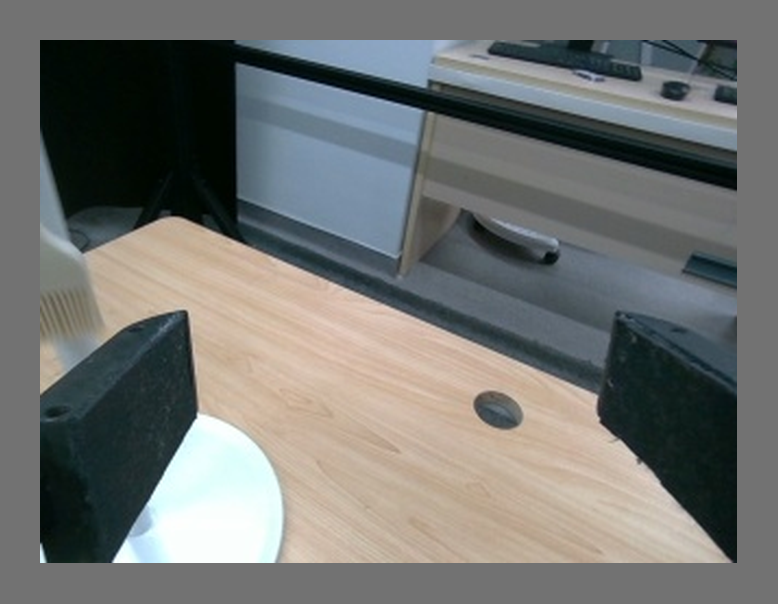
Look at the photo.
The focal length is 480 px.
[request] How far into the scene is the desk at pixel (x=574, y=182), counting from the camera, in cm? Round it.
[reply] Around 133 cm
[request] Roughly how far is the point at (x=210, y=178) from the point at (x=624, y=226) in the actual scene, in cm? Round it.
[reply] Around 123 cm
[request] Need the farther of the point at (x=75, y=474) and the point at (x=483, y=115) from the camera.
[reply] The point at (x=483, y=115)
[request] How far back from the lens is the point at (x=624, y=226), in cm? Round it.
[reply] Around 132 cm
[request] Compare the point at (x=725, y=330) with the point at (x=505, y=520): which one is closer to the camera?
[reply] The point at (x=505, y=520)
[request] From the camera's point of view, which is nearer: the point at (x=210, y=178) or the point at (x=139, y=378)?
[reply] The point at (x=139, y=378)
